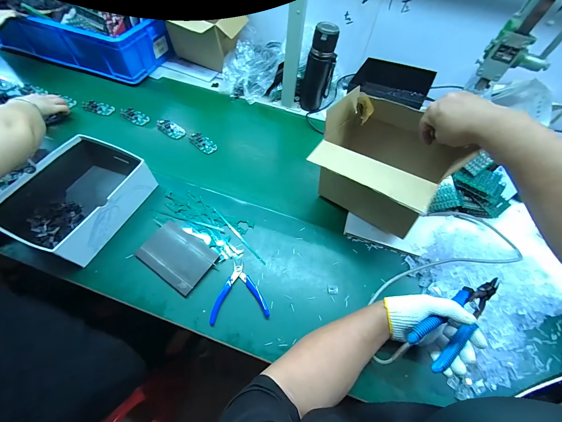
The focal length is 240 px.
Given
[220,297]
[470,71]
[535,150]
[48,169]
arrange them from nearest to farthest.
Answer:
[535,150] → [220,297] → [48,169] → [470,71]

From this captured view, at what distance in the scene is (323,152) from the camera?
18.50 inches

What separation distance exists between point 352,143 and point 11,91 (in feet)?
3.539

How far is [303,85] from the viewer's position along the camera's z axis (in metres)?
0.785

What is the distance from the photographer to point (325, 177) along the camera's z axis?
575 millimetres

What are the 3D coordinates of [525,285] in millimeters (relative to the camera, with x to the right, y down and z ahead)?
(475, 145, 471)

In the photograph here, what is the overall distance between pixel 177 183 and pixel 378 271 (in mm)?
525

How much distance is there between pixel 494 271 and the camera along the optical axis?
0.473 metres

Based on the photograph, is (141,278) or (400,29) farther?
(400,29)

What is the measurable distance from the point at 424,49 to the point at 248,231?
773 millimetres

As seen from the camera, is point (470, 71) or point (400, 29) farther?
point (400, 29)

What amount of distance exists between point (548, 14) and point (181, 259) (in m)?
0.867

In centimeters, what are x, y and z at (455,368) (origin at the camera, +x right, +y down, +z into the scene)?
(28.0, 25.2, 38.9)

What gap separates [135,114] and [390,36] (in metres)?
0.857

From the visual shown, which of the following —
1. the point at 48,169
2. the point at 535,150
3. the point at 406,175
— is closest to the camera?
the point at 535,150

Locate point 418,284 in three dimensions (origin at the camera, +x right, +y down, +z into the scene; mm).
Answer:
(296, 158, 522)

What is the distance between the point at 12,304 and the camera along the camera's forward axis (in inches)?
19.39

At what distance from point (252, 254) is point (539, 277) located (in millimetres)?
588

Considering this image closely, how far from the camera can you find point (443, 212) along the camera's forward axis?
596mm

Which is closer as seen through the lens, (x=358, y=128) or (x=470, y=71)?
(x=358, y=128)

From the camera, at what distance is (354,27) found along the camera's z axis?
82.3 centimetres

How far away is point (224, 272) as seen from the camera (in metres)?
0.503

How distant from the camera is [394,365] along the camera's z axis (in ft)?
1.425
